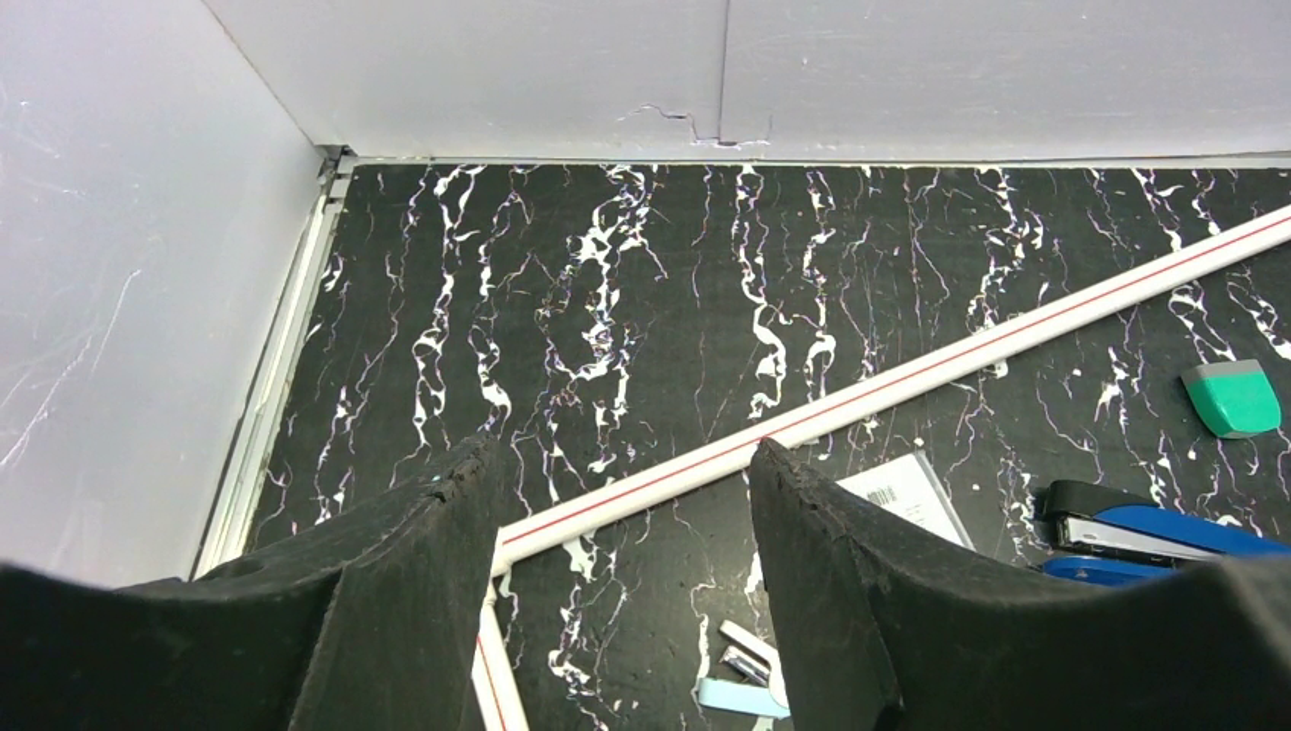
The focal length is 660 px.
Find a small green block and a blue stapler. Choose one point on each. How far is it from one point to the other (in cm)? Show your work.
Small green block: at (1230, 389), depth ≈ 45.7 cm
Blue stapler: at (1136, 539), depth ≈ 42.4 cm
Difference in the image plane ≈ 13.4 cm
Depth difference = 45.7 − 42.4 = 3.3 cm
Distance = √(difference in the image plane² + depth difference²) = √(13.4² + 3.3²) = 13.8 cm
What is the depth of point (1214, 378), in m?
0.462
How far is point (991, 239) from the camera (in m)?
0.545
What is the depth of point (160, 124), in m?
0.475
